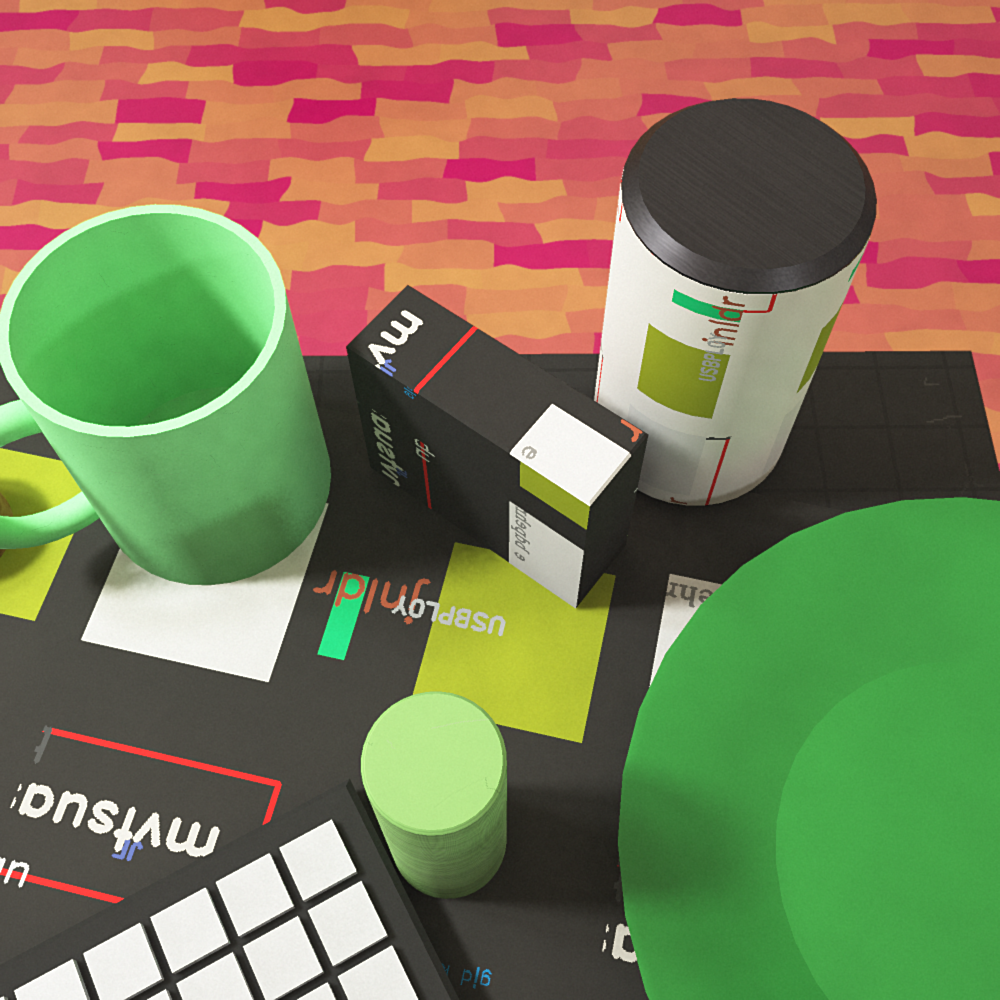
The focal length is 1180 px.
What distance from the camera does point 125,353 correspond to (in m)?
0.380

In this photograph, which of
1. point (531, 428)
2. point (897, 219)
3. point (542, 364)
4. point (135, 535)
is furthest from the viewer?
point (897, 219)

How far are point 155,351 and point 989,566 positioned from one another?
27.6cm

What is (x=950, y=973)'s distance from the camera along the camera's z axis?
12.75 inches

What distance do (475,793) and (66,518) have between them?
6.82 inches

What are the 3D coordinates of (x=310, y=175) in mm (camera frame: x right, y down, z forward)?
(-217, -372, 1355)

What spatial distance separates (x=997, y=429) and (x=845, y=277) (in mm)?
982

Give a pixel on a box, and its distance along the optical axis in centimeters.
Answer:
[496,443], 32.5 centimeters

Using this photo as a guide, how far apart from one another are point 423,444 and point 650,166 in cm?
10.7

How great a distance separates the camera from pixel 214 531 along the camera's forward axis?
0.353 m

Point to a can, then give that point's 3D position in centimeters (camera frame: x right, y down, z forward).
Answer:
(727, 288), at (5.6, -5.2, 29.2)

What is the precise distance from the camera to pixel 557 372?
422 millimetres

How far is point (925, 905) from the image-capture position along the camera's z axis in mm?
332

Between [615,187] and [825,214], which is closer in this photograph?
[825,214]

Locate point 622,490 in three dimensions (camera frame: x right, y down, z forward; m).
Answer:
(0.035, -0.003, 0.338)

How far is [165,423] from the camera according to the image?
303 millimetres

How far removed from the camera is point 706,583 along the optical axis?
383 mm

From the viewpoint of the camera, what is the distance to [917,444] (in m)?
0.408

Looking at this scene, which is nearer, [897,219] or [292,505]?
[292,505]
